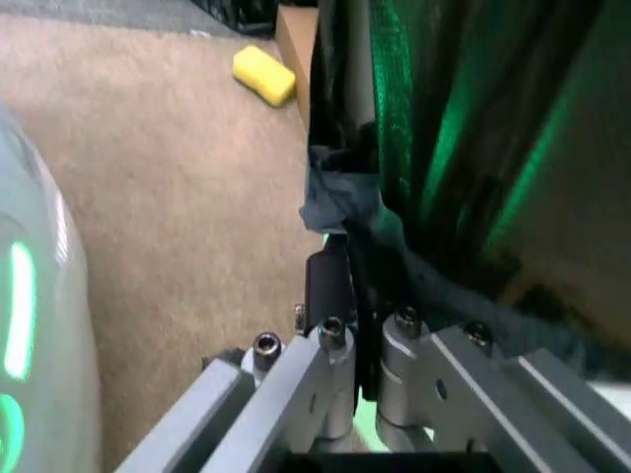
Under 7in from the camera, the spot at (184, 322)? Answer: No.
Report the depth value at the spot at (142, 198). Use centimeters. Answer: Roughly 43.2cm from the viewpoint.
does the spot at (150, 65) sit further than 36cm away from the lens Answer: Yes.
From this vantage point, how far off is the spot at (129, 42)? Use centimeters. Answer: It's 58.6cm away.
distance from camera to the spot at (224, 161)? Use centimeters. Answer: That's 50.8cm.
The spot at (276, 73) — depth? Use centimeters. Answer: Roughly 60.5cm.
